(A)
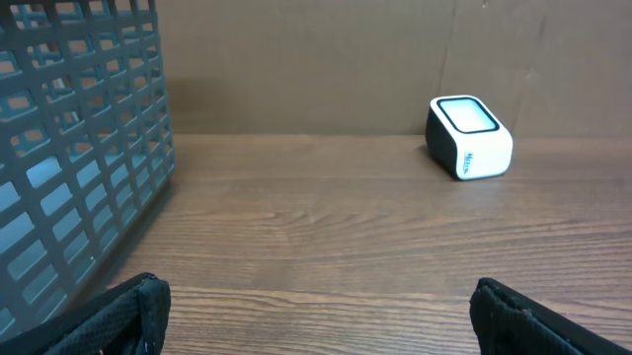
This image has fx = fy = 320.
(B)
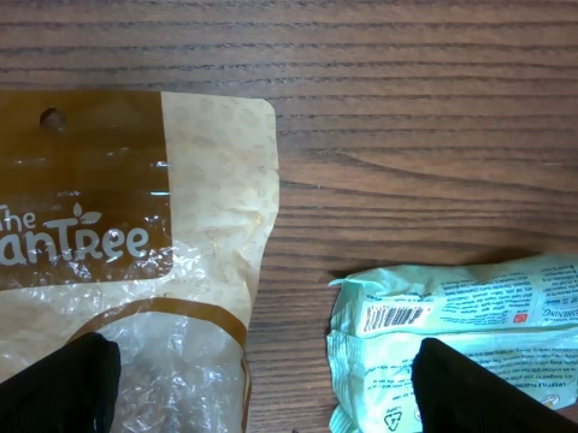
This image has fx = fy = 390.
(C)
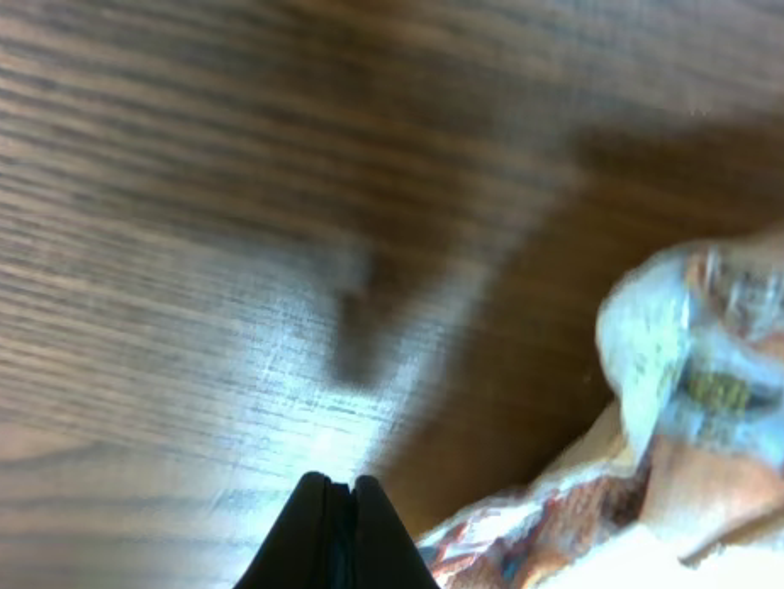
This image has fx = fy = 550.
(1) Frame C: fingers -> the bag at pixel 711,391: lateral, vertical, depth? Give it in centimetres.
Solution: Move 5.4 cm right, 2.7 cm up and 0.6 cm back.
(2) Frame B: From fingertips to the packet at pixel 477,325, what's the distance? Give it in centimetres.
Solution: 11.8 cm in a straight line.
